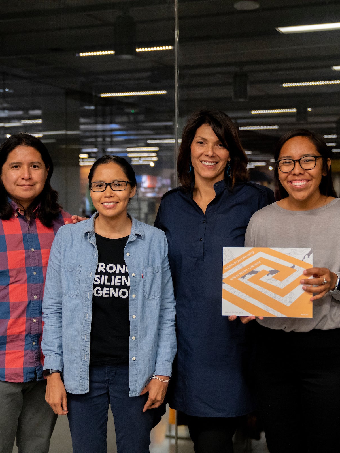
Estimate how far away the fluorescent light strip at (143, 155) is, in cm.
327.7
